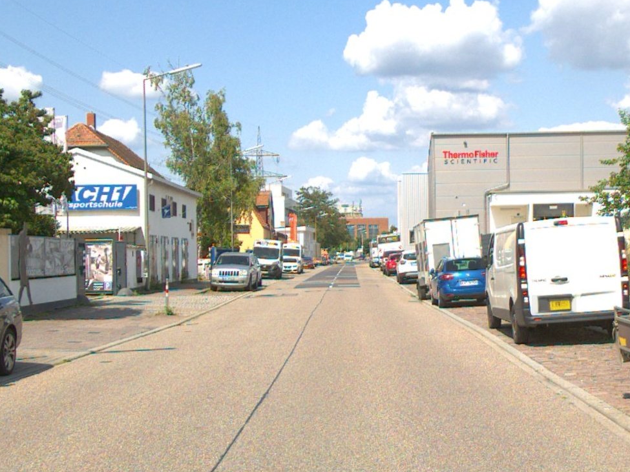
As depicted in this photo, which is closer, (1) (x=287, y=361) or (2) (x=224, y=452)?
(2) (x=224, y=452)

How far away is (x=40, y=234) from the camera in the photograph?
31.7 meters

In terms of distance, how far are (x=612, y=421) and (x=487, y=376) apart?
11.3ft

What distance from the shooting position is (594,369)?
44.1 feet

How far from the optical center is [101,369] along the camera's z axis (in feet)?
48.7

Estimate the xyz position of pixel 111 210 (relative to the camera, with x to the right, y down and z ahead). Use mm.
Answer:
(-8486, -1024, 44042)

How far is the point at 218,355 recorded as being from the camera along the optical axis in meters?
16.3

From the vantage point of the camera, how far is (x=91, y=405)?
36.5ft

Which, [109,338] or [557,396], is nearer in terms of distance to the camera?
[557,396]

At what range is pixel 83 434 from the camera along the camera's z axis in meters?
9.29

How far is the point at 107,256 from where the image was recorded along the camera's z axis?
40013mm

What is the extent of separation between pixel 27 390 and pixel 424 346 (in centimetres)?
709

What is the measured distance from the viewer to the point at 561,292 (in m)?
16.7

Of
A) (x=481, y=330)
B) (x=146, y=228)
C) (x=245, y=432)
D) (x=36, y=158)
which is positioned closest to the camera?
(x=245, y=432)

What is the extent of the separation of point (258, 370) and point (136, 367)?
194 cm

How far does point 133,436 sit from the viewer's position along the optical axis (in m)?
9.04

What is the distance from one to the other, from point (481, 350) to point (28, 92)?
15685mm

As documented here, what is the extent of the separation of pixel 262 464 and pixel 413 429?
2004 mm

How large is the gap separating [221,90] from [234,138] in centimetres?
374

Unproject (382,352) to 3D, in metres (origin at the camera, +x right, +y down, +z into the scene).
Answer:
(1.06, 1.74, 16.21)

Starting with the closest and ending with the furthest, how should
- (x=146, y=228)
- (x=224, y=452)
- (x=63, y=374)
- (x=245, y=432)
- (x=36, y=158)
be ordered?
(x=224, y=452), (x=245, y=432), (x=63, y=374), (x=36, y=158), (x=146, y=228)

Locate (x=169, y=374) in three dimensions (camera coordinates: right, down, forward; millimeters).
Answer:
(-1930, 1757, 13971)
